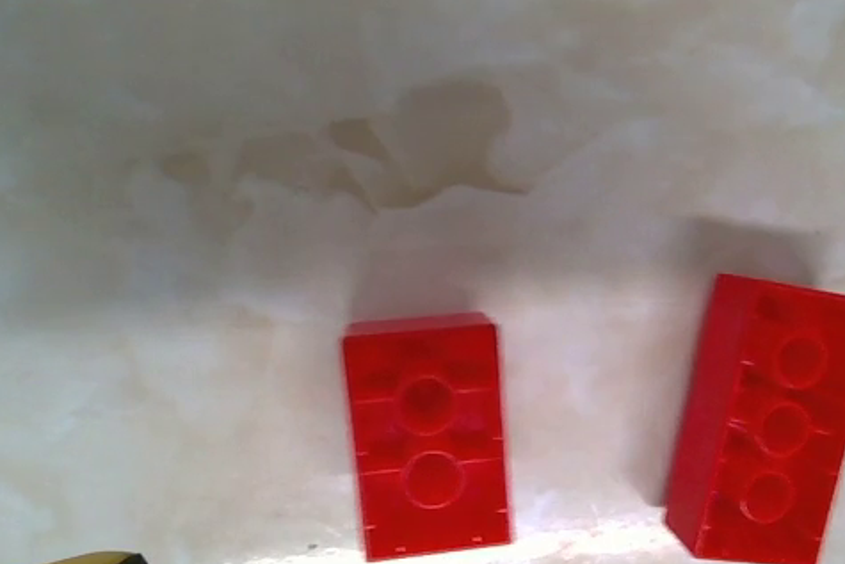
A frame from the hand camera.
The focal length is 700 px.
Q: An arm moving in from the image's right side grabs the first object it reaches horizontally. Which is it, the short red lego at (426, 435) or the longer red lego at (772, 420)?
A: The longer red lego.
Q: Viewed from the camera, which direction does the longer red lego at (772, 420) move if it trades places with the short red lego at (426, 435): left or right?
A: Left.
